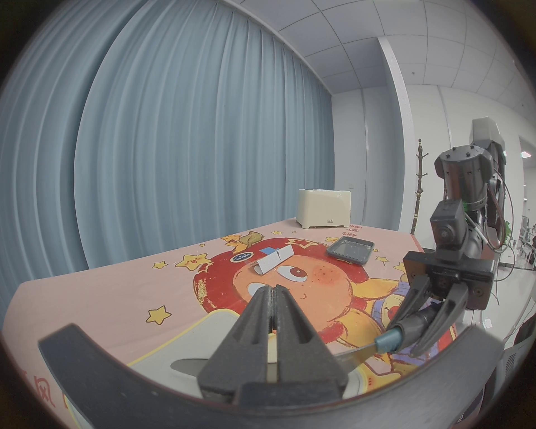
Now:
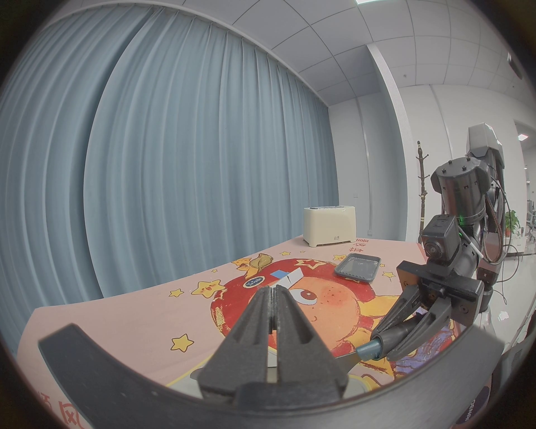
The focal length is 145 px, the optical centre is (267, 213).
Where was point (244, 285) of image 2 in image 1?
[232, 259]
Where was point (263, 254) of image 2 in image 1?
[254, 232]
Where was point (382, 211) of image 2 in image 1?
[376, 204]
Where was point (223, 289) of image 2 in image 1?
[208, 262]
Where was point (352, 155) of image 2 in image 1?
[351, 145]
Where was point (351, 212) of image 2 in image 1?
[346, 196]
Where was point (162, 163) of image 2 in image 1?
[156, 136]
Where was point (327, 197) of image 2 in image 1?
[323, 184]
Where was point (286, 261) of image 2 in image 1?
[277, 239]
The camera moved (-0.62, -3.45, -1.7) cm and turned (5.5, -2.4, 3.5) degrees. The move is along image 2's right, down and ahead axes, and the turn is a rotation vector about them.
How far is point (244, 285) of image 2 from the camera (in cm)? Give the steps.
Same point in image 1: (232, 259)
Lens distortion: small
Corrected for the turn = (232, 259) rotated by (-5.5, 2.4, -3.5) degrees = (241, 276)
Shift in y = 276 - 285 = -9 px, too small to triangulate
Depth by eye ≈ 34.0 cm
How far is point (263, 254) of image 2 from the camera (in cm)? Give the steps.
Same point in image 1: (254, 232)
Lens distortion: small
Corrected for the turn = (254, 232) rotated by (-5.5, 2.4, -3.5) degrees = (262, 247)
Shift in y = 247 - 254 = -7 px, too small to triangulate
Depth by eye ≈ 55.6 cm
